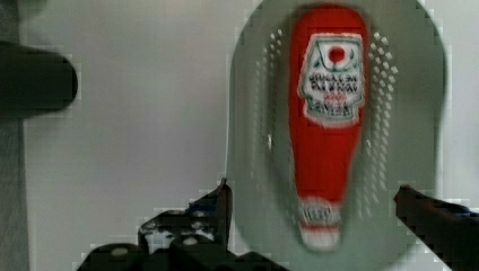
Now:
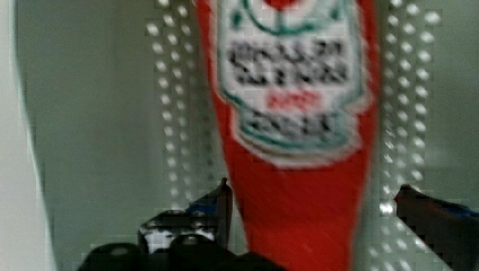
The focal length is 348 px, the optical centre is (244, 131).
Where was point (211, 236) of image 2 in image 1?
on the gripper
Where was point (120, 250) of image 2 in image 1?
on the gripper
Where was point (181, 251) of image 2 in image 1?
on the gripper
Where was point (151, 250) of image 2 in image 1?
on the gripper
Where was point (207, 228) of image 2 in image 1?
on the gripper
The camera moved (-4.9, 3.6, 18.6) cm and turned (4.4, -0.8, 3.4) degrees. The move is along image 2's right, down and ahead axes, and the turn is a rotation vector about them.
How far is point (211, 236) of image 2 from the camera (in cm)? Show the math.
Same point in image 1: it moves with the camera, so can't triangulate
Depth ~ 10.9 cm
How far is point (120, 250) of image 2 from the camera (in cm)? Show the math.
Same point in image 1: it moves with the camera, so can't triangulate
Depth ~ 9.6 cm
